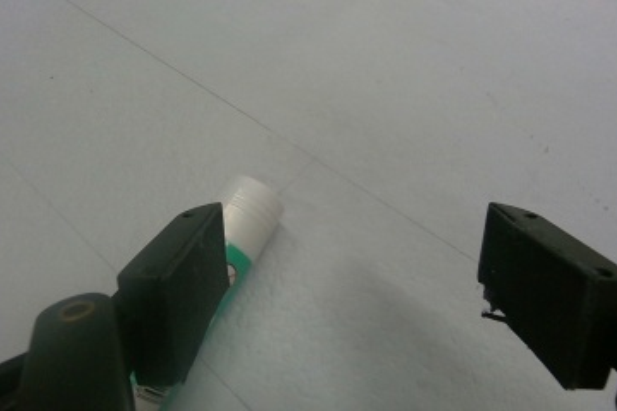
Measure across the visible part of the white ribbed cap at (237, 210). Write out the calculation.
True size ≈ 2.3 cm
Opposite edges: (219, 199), (272, 231)
Size in pixels = √((272 − 219)² + (231 − 199)²) = 62 px
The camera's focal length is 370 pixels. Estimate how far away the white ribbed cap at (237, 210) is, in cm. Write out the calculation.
Distance from the camera = focal length × true size ÷ size in pixels = 370 × 2.3 ÷ 62 = 13.7 cm
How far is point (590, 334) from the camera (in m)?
0.07
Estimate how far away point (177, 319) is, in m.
0.07
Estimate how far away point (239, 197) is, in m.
0.14
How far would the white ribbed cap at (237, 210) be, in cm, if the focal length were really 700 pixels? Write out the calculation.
Distance from the camera = focal length × true size ÷ size in pixels = 700 × 2.3 ÷ 62 = 26.0 cm
